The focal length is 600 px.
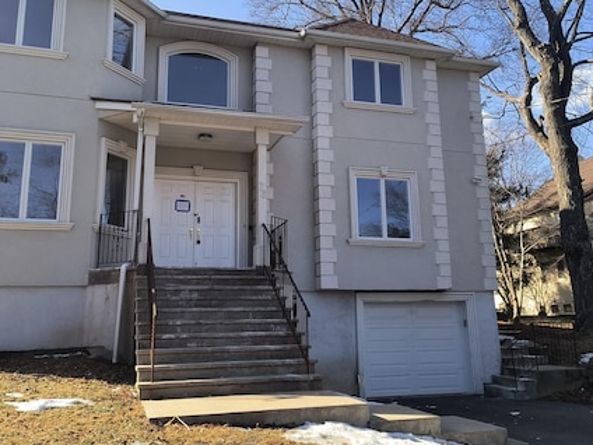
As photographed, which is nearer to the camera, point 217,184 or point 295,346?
point 295,346

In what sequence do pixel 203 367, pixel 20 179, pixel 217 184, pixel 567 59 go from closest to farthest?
pixel 203 367 → pixel 20 179 → pixel 217 184 → pixel 567 59

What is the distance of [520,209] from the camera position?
24804mm

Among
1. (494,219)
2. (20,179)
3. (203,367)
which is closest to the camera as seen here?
(203,367)

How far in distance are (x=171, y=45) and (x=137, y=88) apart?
141 cm

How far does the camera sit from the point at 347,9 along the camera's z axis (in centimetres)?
2461

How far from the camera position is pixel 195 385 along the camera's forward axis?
7.62 m

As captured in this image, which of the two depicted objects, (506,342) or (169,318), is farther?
(506,342)

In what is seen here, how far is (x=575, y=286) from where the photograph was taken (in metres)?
15.6

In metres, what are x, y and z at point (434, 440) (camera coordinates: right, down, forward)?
(1.44, 2.27, 6.37)

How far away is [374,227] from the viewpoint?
12.7 meters

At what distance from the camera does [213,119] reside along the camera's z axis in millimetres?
10958

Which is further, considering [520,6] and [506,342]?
[520,6]

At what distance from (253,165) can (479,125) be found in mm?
5590

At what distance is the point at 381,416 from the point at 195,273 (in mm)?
4778

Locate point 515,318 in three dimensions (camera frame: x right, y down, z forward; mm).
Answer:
(7918, 3445, 21722)

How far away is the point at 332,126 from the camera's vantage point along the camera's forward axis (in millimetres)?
12623

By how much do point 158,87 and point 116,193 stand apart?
2477 mm

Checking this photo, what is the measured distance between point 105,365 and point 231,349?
81.9 inches

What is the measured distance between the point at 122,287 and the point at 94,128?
3125 millimetres

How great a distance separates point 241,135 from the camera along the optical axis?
1163 cm

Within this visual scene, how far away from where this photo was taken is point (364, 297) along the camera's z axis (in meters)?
12.4

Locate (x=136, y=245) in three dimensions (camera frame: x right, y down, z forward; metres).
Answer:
(-2.77, 0.39, 10.41)
